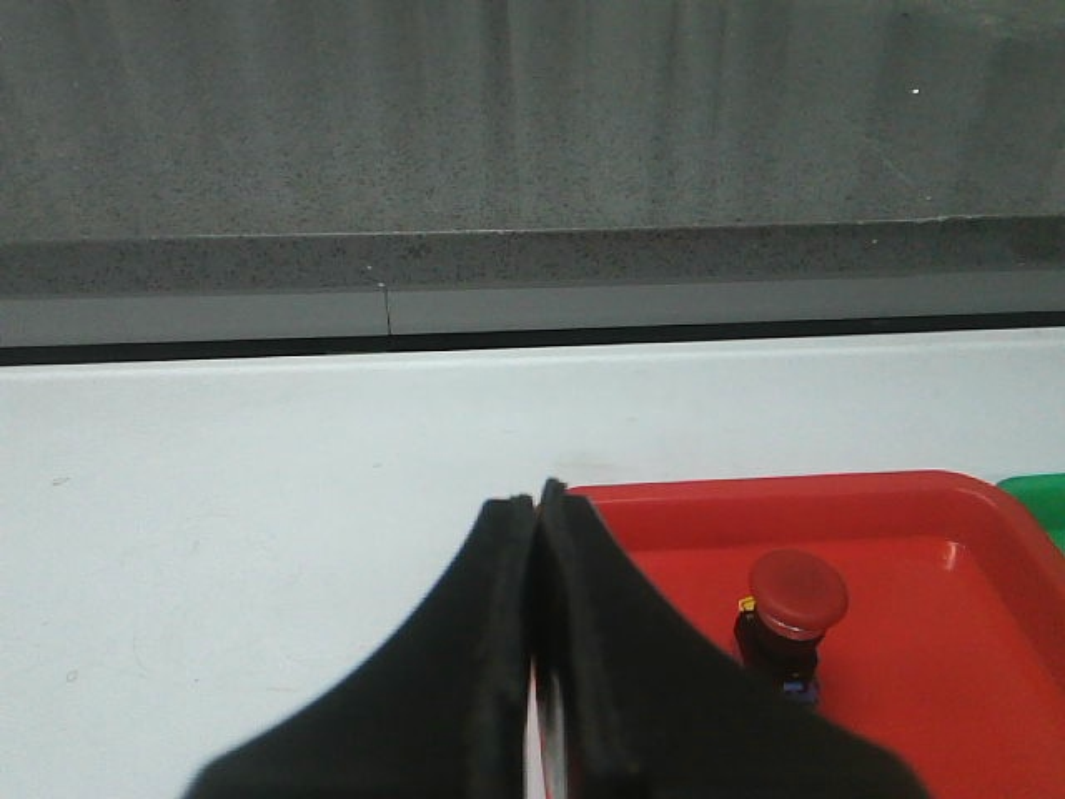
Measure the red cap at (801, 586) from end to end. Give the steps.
Real span ≈ 3.5 cm
Endpoints: (765, 623), (825, 563)
Apparent span = √((825 − 765)² + (623 − 563)²) = 85 px
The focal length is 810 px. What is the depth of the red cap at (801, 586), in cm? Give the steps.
Distance from the camera = focal length × real span ÷ apparent span = 810 × 3.5 ÷ 85 = 33.4 cm
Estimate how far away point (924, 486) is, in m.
0.438
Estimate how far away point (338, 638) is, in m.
0.395
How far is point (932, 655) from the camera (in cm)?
38.7
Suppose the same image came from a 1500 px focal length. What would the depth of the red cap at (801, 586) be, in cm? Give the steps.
Distance from the camera = focal length × real span ÷ apparent span = 1500 × 3.5 ÷ 85 = 61.8 cm
